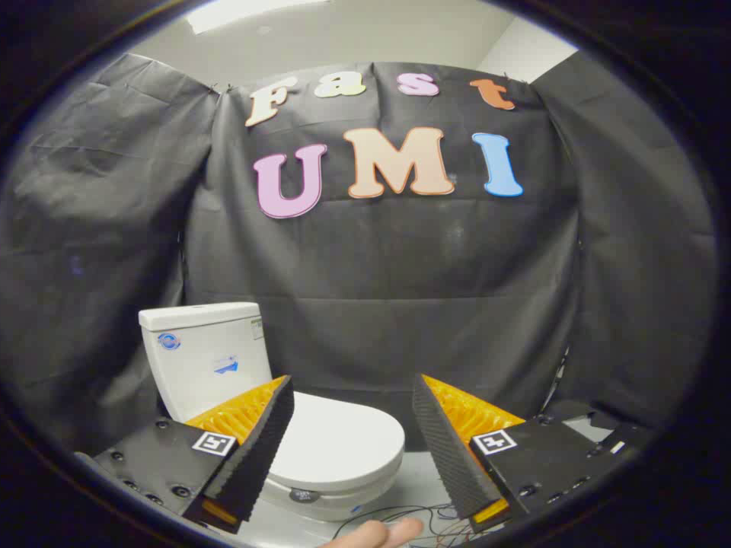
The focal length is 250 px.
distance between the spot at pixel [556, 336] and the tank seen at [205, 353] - 1090 millimetres
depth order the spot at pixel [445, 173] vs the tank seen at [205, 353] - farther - the spot at pixel [445, 173]
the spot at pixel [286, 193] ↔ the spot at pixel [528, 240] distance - 848 millimetres
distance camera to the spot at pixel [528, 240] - 705 millimetres
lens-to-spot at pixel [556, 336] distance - 685 millimetres
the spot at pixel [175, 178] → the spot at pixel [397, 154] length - 864 millimetres
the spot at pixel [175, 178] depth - 717 millimetres
